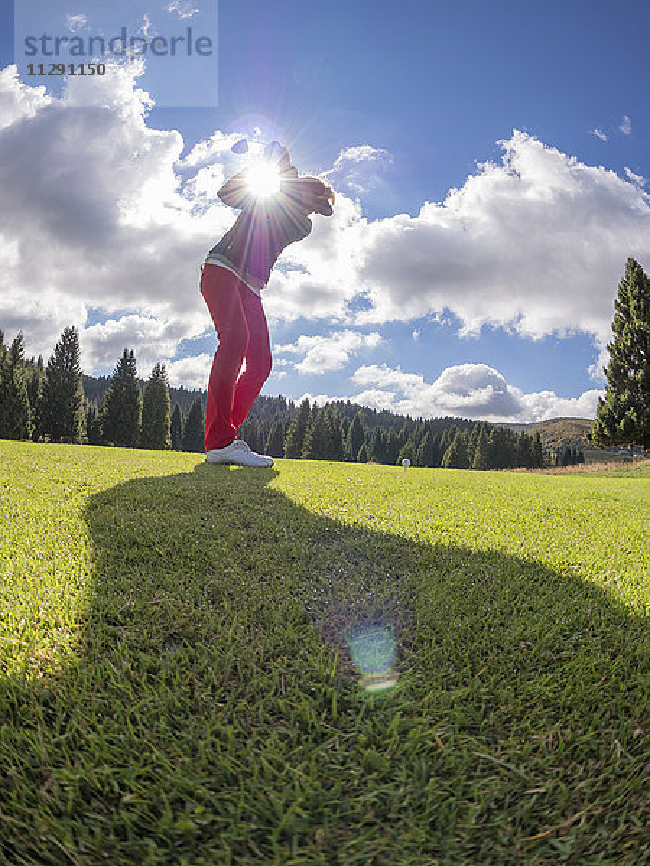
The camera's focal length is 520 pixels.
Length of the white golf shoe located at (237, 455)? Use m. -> Around 0.328 meters
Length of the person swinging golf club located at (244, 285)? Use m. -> Around 1.613 meters
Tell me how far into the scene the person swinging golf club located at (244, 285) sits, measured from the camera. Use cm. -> Around 256.3 centimeters
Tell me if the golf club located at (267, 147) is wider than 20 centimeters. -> No
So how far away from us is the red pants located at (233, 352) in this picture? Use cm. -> Around 242.3 centimeters
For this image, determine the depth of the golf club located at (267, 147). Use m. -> Around 2.775 meters
